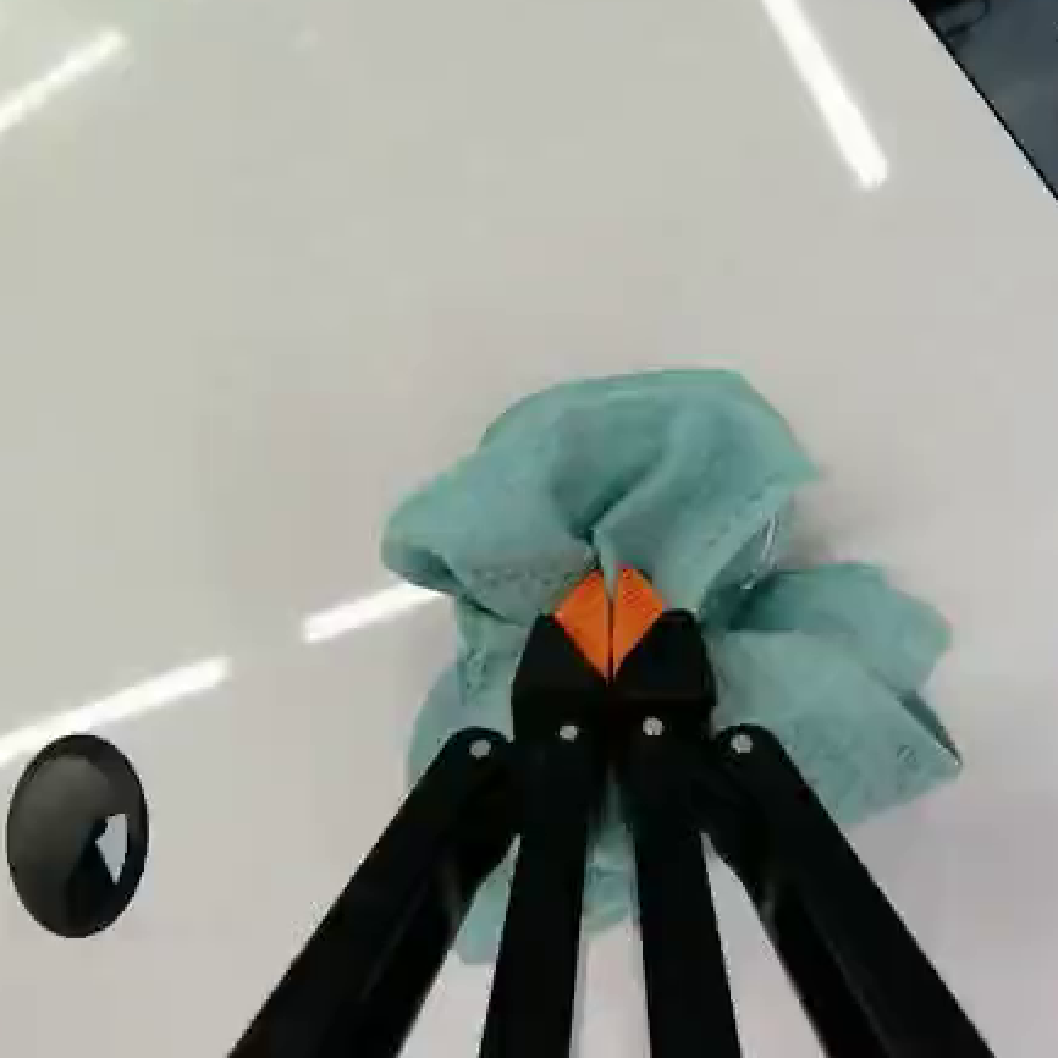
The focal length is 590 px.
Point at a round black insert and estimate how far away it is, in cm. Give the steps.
Location: (79, 834)
Endpoints: (76, 736), (76, 937)
Apparent size = 937 - 736 = 201 px
Real size ≈ 8.6 cm
Distance = focal length * real size / apparent size = 590 * 8.6 / 201 = 25.2 cm
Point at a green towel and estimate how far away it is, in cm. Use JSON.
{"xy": [646, 460], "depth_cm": 17.5}
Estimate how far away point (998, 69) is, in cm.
104.2
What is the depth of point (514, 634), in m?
0.177
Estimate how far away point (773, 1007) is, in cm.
19.3
